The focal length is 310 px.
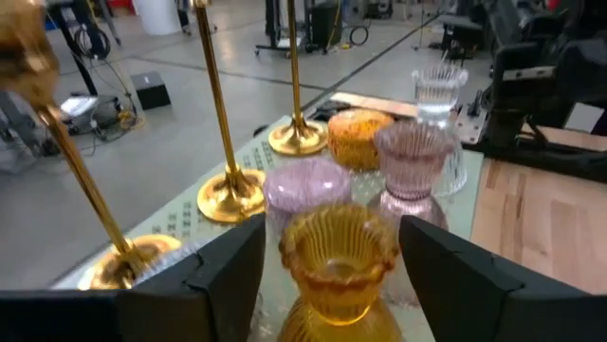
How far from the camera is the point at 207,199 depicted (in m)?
0.25

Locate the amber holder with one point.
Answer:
(338, 275)

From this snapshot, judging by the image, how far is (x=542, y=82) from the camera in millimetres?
338

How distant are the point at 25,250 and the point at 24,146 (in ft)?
4.71

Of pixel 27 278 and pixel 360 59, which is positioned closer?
pixel 27 278

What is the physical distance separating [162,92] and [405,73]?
2.57 meters

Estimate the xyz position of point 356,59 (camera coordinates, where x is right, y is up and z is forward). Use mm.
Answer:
(624, 1438, 3824)

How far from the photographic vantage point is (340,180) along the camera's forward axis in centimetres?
20.5

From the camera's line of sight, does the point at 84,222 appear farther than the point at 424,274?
Yes

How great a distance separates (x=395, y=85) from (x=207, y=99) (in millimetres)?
1944

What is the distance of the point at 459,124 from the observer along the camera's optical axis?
0.60 m

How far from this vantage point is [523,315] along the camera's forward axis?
5.4 centimetres

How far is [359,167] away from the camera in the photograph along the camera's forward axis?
272 millimetres

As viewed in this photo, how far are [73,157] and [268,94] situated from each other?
3.07 metres

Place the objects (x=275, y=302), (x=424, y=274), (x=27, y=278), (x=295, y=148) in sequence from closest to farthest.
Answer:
1. (x=424, y=274)
2. (x=275, y=302)
3. (x=295, y=148)
4. (x=27, y=278)

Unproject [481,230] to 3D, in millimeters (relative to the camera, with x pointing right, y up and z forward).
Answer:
(249, -79, 433)

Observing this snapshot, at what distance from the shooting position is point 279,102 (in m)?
2.94

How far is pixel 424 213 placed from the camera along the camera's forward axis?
0.530 ft
